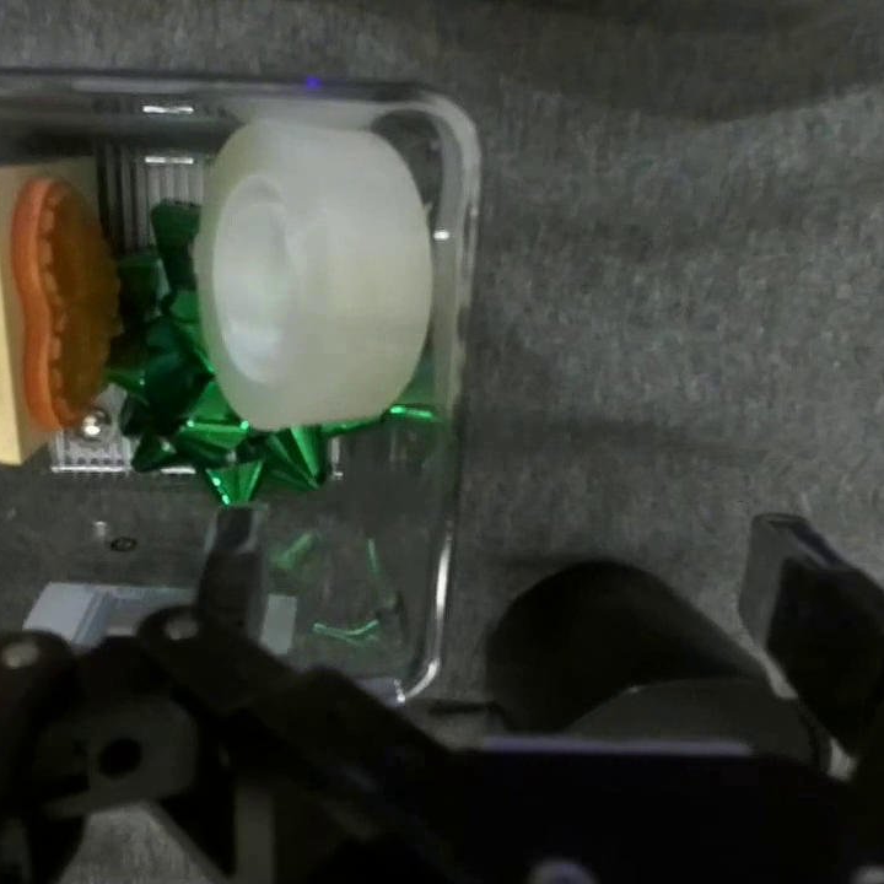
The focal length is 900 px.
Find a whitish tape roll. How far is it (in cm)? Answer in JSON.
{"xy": [311, 249], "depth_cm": 13.8}
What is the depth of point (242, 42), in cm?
18.9
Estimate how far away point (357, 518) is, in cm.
22.9
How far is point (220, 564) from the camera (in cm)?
13.4
